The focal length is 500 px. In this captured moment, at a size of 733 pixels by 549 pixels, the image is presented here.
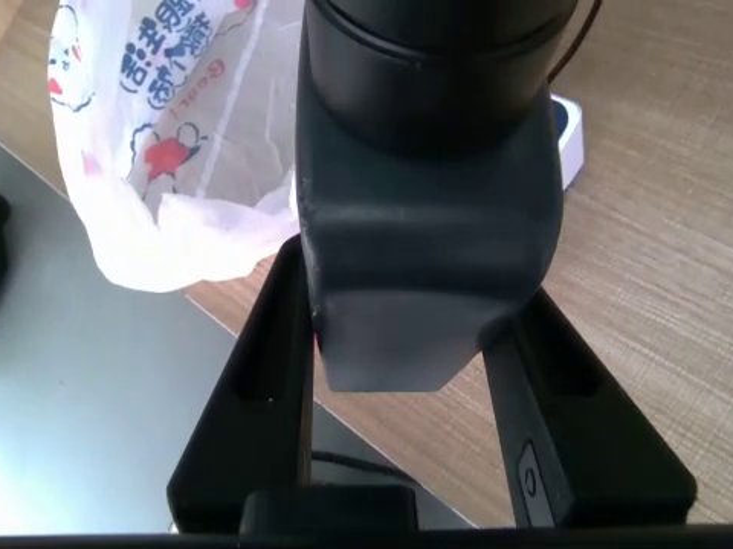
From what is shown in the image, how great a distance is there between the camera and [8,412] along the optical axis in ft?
4.501

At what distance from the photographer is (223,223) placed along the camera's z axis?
0.359 metres

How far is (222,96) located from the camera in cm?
43.0

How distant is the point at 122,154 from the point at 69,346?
115.2 centimetres

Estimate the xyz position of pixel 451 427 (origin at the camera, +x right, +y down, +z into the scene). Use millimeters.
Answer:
(48, 87, 282)

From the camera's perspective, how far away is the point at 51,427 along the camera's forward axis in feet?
4.248

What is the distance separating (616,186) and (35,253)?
1.614m

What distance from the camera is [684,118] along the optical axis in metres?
0.283

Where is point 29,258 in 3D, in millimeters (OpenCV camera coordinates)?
(-1015, -48, 1452)

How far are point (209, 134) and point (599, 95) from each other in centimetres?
30.3

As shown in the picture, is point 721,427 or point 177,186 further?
point 177,186

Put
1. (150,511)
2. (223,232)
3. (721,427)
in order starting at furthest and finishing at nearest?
(150,511) > (223,232) > (721,427)

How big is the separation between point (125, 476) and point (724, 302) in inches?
50.08

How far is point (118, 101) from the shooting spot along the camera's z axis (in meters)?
0.385

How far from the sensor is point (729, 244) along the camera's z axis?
265 mm

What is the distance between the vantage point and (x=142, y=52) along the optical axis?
1.356 ft

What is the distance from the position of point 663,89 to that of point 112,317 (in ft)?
4.275

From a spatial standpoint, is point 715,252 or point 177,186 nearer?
point 715,252

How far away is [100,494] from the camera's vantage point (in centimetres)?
118.7

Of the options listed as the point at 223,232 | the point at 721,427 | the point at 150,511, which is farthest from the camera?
the point at 150,511

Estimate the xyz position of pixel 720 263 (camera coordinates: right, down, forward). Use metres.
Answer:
(0.185, -0.006, 0.265)

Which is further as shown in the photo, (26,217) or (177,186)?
(26,217)

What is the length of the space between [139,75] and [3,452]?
142.3 centimetres
